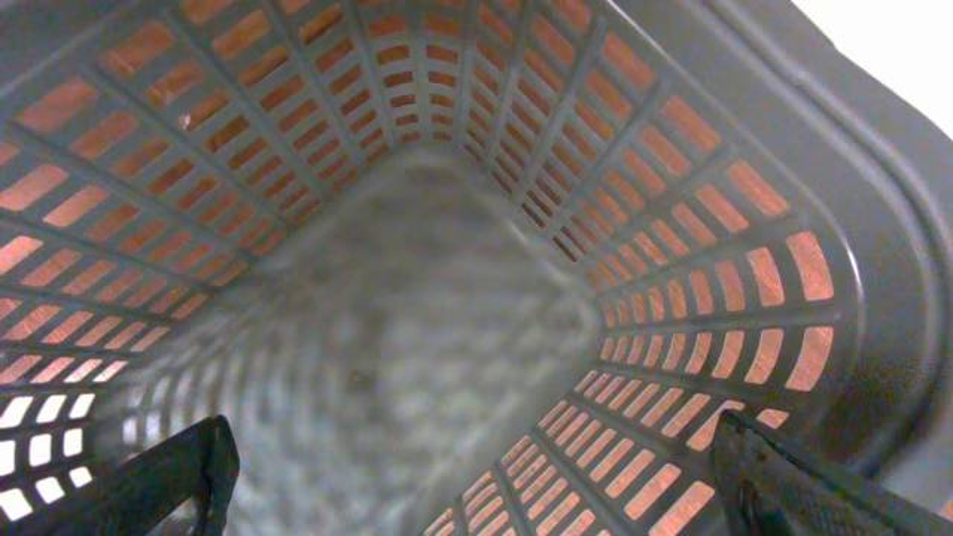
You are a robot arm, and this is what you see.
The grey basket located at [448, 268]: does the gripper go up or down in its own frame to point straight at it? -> The gripper should go down.
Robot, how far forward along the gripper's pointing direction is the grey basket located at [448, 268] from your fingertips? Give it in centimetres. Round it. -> Approximately 28 cm.
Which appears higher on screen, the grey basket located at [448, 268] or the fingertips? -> The grey basket located at [448, 268] is higher in the photo.
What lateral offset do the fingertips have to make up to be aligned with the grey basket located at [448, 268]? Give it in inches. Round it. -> That's 1 in to the left.
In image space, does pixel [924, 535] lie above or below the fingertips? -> Pixel [924, 535] appears below the fingertips in the image.
